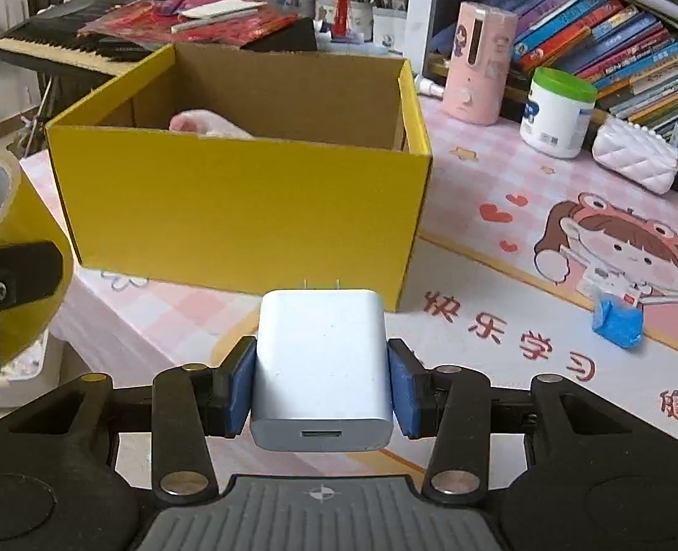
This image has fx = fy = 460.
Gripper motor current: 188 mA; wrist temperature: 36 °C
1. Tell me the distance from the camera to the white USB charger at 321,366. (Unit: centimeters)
12.9
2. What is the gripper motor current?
The gripper motor current is 188 mA.
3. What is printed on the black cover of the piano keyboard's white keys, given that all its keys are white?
Not all are white; some are black.
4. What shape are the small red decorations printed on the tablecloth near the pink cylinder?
Hearts
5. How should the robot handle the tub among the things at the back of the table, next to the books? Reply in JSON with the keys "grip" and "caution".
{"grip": "close the jaws around the sides of the tub", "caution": "keep it upright and don't lift it by the lid"}
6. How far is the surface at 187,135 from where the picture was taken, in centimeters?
24.0
